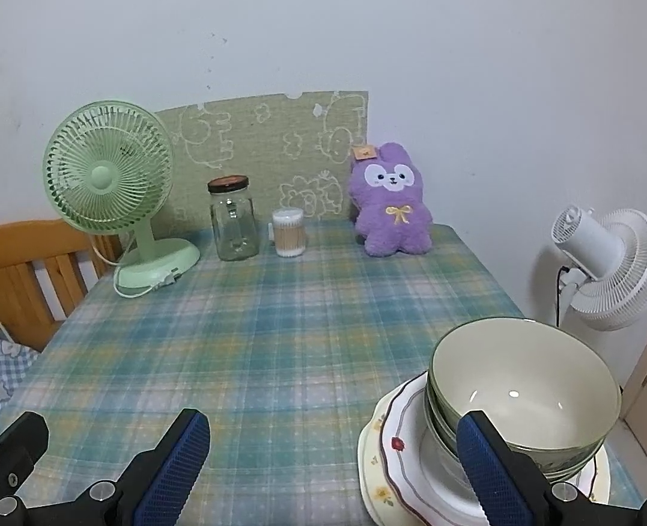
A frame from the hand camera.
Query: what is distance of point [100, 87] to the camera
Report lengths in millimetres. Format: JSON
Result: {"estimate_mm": 599}
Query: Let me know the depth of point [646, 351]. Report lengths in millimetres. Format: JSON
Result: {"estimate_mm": 898}
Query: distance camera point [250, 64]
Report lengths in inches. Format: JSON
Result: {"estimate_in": 24.3}
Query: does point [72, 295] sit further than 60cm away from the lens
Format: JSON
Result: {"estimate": true}
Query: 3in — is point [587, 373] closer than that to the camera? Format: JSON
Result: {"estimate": false}
